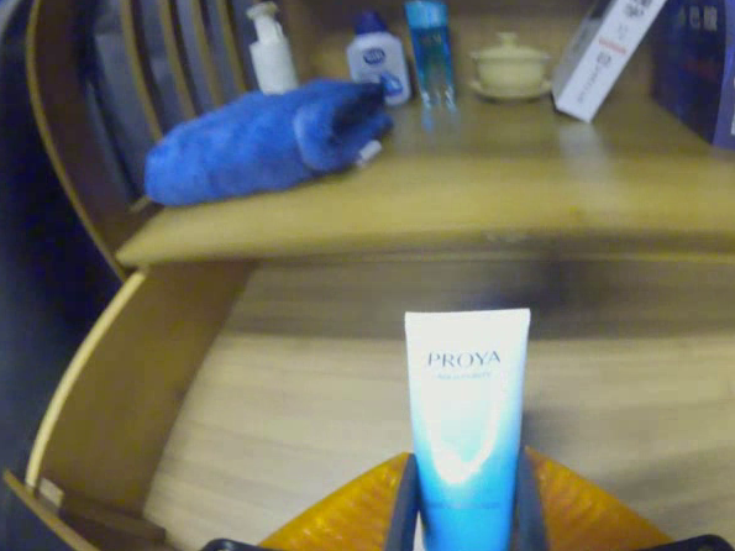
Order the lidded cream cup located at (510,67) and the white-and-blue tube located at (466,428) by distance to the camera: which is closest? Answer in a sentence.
It looks like the white-and-blue tube is nearer.
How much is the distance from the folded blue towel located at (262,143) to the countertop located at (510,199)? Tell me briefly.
Best guess: 15.7 cm.
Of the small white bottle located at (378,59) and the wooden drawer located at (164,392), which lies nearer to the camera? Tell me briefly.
Going with the wooden drawer.
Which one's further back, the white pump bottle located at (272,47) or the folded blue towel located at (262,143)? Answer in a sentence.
The white pump bottle sits farther back.
